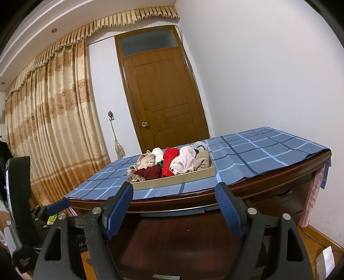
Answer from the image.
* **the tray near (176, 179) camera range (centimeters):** 39.5
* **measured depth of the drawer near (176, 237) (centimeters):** 35.9
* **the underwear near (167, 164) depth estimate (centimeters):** 44.2
